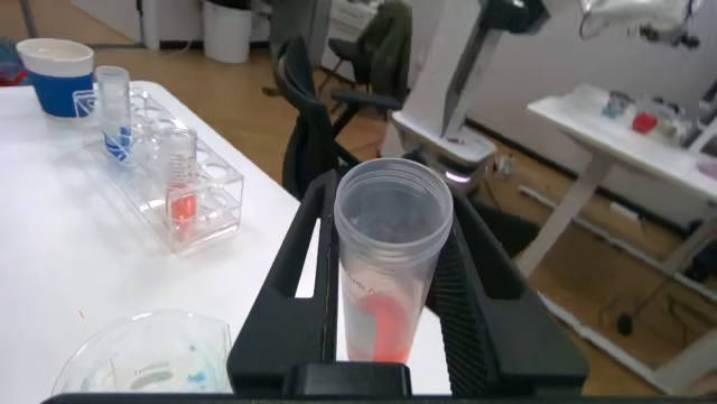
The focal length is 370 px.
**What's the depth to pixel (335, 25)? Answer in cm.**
309.6 centimetres.

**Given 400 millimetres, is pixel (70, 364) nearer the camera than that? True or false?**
True.

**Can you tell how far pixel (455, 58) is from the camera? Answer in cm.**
176.1 centimetres.

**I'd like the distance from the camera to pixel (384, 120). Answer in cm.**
274.7 centimetres.

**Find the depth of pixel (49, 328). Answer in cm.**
28.5 centimetres.

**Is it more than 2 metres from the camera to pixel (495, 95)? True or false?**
True.

